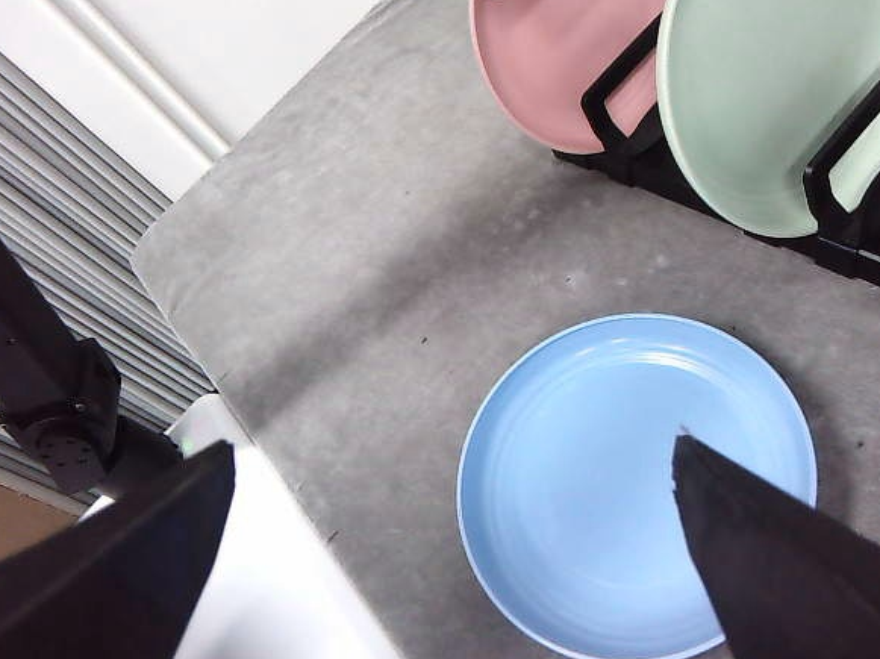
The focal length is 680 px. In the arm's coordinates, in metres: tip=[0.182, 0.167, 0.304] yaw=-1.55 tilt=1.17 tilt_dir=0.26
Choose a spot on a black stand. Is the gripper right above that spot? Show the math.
Black stand: pixel (49, 391)
Where the gripper would land: below the picture
Error right in the picture ≈ -0.377 m
Error up in the picture ≈ 0.201 m
Picture right, in the arm's axes = (cos(yaw), sin(yaw)) = (cos(-1.55), sin(-1.55)) = (0.021, -1.000)
Picture up, in the arm's axes = (-sin(yaw), cos(yaw)) = (1.000, 0.021)
Move = error right × picture right + error up × picture up = -0.377 × (0.021, -1.000) + 0.201 × (1.000, 0.021) = (0.193, 0.381) m
New position = tip + move = (0.182, 0.167) + (0.193, 0.381) = (0.375, 0.548) m
Distance to move = √(0.193² + 0.381²) = 0.427 m
Lined up (within 0.02 m)? 0.427 ≥ 0.02, so no
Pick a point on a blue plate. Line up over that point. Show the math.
Blue plate: pixel (609, 497)
Where the gripper would land: below the picture
Error right in the picture ≈ -0.044 m
Error up in the picture ≈ 0.117 m
Picture right, in the arm's axes = (cos(yaw), sin(yaw)) = (cos(-1.55), sin(-1.55)) = (0.021, -1.000)
Picture up, in the arm's axes = (-sin(yaw), cos(yaw)) = (1.000, 0.021)
Move = error right × picture right + error up × picture up = -0.044 × (0.021, -1.000) + 0.117 × (1.000, 0.021) = (0.116, 0.046) m
New position = tip + move = (0.182, 0.167) + (0.116, 0.046) = (0.298, 0.213) m
Distance to move = √(0.116² + 0.046²) = 0.125 m
Lined up already (within 0.02 m)? 0.125 ≥ 0.02, so no
